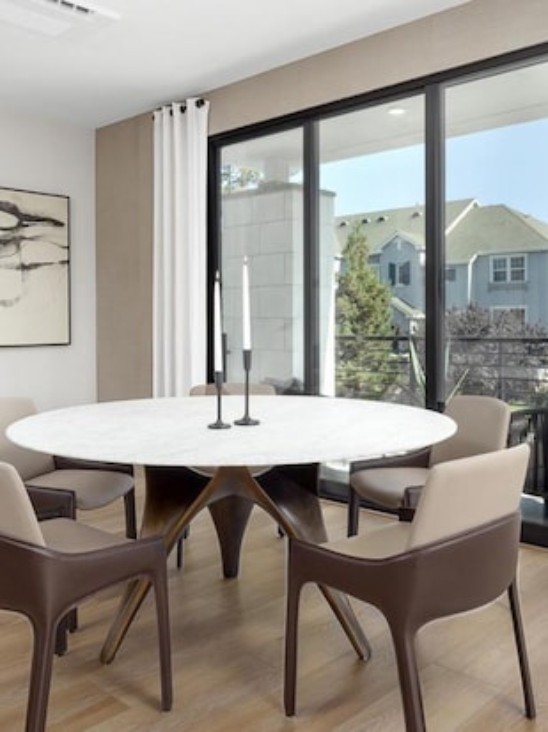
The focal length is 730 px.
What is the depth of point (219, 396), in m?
2.343
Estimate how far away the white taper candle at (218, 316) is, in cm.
228.1
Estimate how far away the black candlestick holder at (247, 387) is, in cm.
239.4
